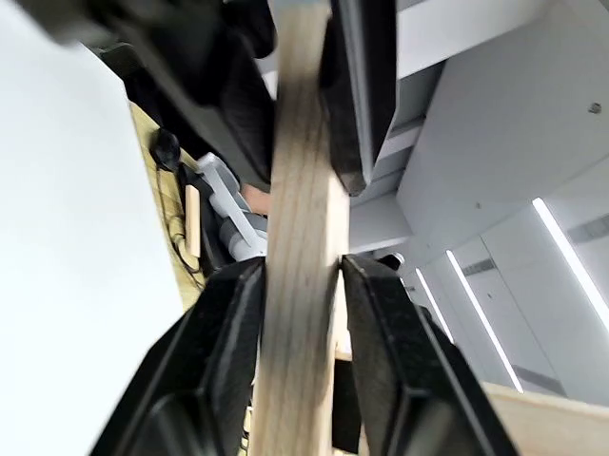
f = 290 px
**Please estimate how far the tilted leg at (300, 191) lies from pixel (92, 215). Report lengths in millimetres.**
about 322 millimetres

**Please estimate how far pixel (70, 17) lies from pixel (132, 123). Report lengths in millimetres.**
about 487 millimetres

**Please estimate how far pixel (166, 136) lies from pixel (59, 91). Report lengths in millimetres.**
about 213 millimetres

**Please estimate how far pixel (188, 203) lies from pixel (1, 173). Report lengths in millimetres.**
about 294 millimetres

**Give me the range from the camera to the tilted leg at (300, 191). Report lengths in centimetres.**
about 8.9 centimetres

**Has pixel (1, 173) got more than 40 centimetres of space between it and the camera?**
no

